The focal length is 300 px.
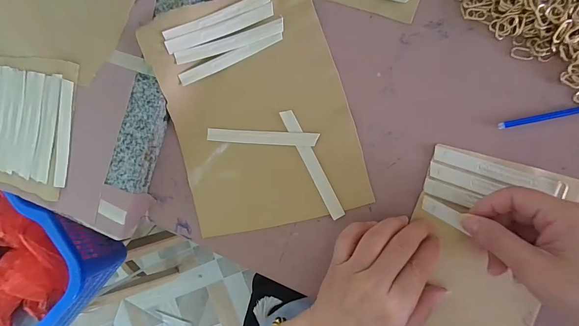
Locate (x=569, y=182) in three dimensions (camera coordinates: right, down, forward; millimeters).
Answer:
(234, 16, 253)

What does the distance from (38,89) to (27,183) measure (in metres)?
0.10

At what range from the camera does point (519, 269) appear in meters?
0.21

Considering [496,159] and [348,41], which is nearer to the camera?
[496,159]

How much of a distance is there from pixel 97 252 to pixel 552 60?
2.237 feet

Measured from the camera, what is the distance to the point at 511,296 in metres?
0.26

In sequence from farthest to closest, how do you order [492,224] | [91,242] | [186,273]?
[186,273], [91,242], [492,224]

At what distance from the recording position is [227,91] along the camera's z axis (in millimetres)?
319

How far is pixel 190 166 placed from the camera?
1.078 feet

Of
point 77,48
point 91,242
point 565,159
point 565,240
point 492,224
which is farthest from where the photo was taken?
point 91,242

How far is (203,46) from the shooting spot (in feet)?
1.01

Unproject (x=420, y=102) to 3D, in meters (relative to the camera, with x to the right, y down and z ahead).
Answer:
(0.123, -0.057, 0.284)

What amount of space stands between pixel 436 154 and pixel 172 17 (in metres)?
0.29

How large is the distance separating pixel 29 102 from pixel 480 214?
46.6cm

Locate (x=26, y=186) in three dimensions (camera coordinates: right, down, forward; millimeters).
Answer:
(-293, 26, 337)

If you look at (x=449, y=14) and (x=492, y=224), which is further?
(x=449, y=14)

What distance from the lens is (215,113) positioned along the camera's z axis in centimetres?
32.1

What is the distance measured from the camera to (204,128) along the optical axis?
12.74 inches

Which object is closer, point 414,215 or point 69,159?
point 414,215

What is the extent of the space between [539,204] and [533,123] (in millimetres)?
86

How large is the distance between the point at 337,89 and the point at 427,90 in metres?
0.08

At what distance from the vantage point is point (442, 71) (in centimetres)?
28.1

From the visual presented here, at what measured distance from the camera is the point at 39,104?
335 millimetres
